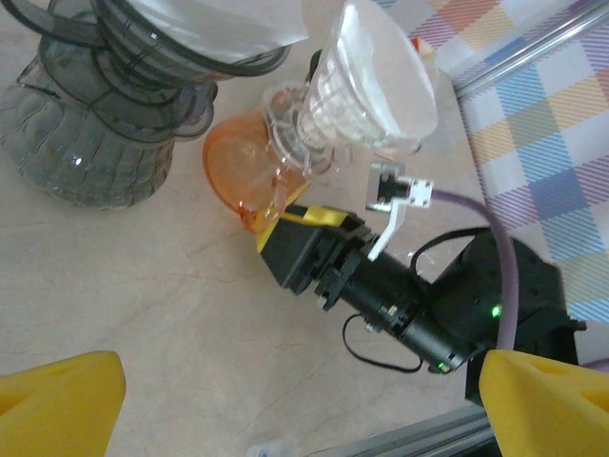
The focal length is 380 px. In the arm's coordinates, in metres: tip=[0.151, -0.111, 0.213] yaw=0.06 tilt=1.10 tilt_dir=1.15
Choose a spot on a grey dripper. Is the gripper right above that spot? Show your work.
Grey dripper: pixel (157, 59)
Where the gripper would land: (79, 396)
Error right in the picture ≈ -0.038 m (measured in the arm's xy plane; from this camera angle, the point appears right of the landing spot)
Error up in the picture ≈ 0.125 m
Picture right, in the arm's axes = (cos(yaw), sin(yaw)) = (cos(0.06), sin(0.06)) = (0.998, 0.060)
Picture up, in the arm's axes = (-sin(yaw), cos(yaw)) = (-0.060, 0.998)
Move = error right × picture right + error up × picture up = -0.038 × (0.998, 0.060) + 0.125 × (-0.060, 0.998) = (-0.045, 0.122) m
Goal = tip + move = (0.151, -0.111) + (-0.045, 0.122) = (0.106, 0.011) m
Length of the move = √((-0.045)² + 0.122²) = 0.130 m
Lined up (within 0.02 m)? 0.130 ≥ 0.02, so no
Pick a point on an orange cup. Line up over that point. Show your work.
Orange cup: pixel (243, 186)
Where the gripper would land: (79, 396)
Error right in the picture ≈ 0.086 m
Error up in the picture ≈ 0.173 m
Picture right, in the arm's axes = (cos(yaw), sin(yaw)) = (cos(0.06), sin(0.06)) = (0.998, 0.060)
Picture up, in the arm's axes = (-sin(yaw), cos(yaw)) = (-0.060, 0.998)
Move = error right × picture right + error up × picture up = 0.086 × (0.998, 0.060) + 0.173 × (-0.060, 0.998) = (0.075, 0.178) m
Goal = tip + move = (0.151, -0.111) + (0.075, 0.178) = (0.226, 0.067) m
Length of the move = √(0.075² + 0.178²) = 0.193 m
Lined up already (within 0.02 m)? 0.193 ≥ 0.02, so no
